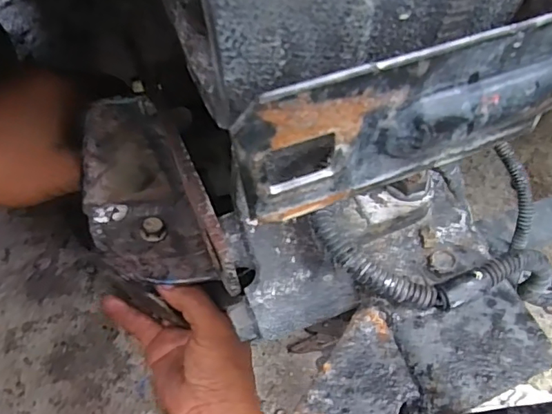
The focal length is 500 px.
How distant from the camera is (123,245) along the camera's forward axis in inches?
14.07

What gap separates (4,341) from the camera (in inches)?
31.87

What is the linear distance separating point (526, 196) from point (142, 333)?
0.321m

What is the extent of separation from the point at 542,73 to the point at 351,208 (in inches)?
4.80

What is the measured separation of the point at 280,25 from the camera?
0.107m

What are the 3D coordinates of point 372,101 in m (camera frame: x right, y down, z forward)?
(0.022, -0.022, 0.108)

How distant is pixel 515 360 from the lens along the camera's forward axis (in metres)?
0.191

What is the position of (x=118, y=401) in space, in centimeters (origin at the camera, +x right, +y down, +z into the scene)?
(-21.7, 28.1, 73.4)

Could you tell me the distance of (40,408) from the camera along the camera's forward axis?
0.744 meters

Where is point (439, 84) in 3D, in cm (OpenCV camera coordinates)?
(3.8, -2.7, 11.2)

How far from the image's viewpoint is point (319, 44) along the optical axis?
0.114 metres

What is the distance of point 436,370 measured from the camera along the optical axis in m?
0.195

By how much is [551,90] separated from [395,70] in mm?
47

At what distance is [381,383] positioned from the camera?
0.199 metres

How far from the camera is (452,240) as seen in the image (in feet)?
0.757
